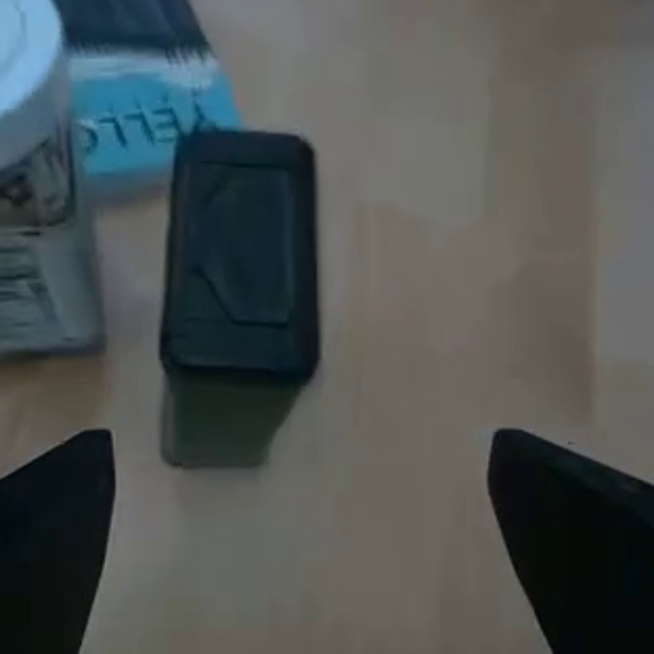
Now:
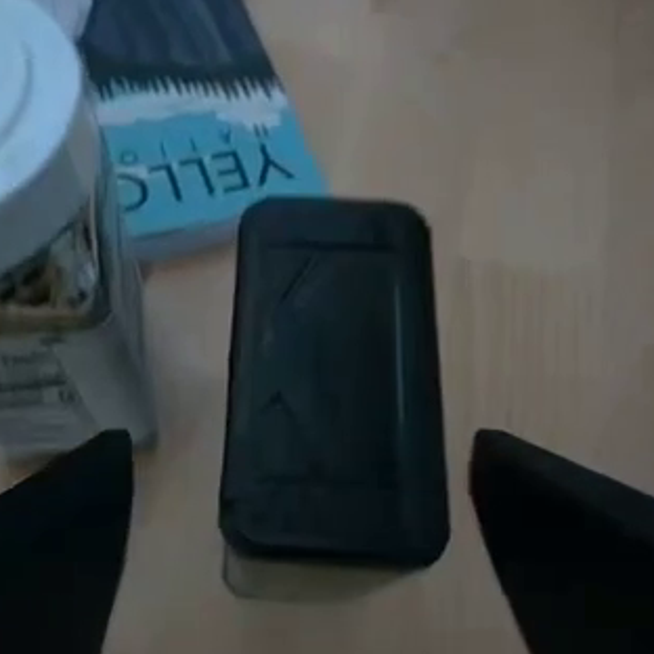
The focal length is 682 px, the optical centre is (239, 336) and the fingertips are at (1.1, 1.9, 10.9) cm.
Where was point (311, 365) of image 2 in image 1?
[225, 248]
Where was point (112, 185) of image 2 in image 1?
[75, 123]
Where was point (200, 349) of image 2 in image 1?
[137, 276]
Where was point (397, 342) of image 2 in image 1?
[286, 233]
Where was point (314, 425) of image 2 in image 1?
[225, 287]
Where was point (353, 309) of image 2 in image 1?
[256, 209]
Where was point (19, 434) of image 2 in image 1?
out of view
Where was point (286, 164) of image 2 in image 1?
[215, 119]
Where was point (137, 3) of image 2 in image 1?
out of view
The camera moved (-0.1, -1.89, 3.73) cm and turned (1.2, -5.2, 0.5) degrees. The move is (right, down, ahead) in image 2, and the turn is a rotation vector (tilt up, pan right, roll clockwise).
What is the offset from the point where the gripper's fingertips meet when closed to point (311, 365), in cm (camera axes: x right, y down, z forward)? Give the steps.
In image 1: (225, 248)
Lens distortion: small
With the camera's turn undone = (225, 248) rotated by (-1.2, 5.2, -0.5) degrees = (286, 262)
Disparity in y = 262 − 365 = -103 px
Pixels from centre = 262 − 336 = -74 px
Depth = (focal length × move down − pixels from centre × move ahead) / disparity = (682 × (-1.89) − (-74) × 3.73) / (-103) = (-1288.98 − (-276.02)) / (-103) = -1012.96 / (-103) = 9.8 cm
Right of the camera = (x − centre x) × depth / focal length = (311 − 239) × 9.8 / 682 = 1.0 cm
Down from the camera = (y − centre y) × depth / focal length = (365 − 336) × 9.8 / 682 = 0.4 cm
From the fingertips = (right, down, depth) − fingertips = (1.0, 0.4, 9.8) − (1.1, 1.9, 10.9) = (-0.1, -1.5, -1.1) cm
Between the fingers? maybe
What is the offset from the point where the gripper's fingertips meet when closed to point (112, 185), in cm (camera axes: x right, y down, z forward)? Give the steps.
In image 1: (75, 123)
Lens distortion: small
With the camera's turn undone = (75, 123) rotated by (-1.2, 5.2, -0.5) degrees = (138, 143)
Disparity in y = 143 − 185 = -42 px
Pixels from centre = 143 − 336 = -193 px
Depth = (focal length × move down − pixels from centre × move ahead) / disparity = (682 × (-1.89) − (-193) × 3.73) / (-42) = (-1288.98 − (-719.89)) / (-42) = -569.09 / (-42) = 13.5 cm
Right of the camera = (x − centre x) × depth / focal length = (112 − 239) × 13.5 / 682 = -2.5 cm
Down from the camera = (y − centre y) × depth / focal length = (185 − 336) × 13.5 / 682 = -3.0 cm
From the fingertips = (right, down, depth) − fingertips = (-2.5, -3.0, 13.5) − (1.1, 1.9, 10.9) = (-3.6, -4.9, 2.6) cm
Between the fingers? no
